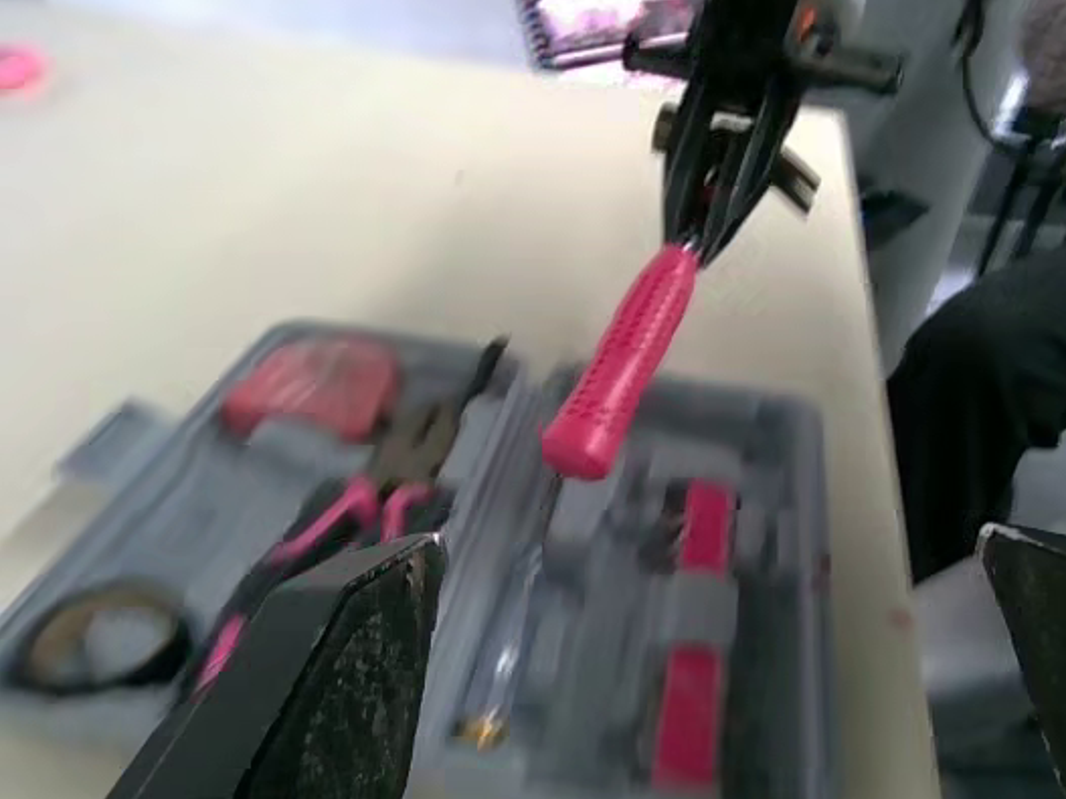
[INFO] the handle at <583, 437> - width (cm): 2
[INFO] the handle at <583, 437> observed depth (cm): 23
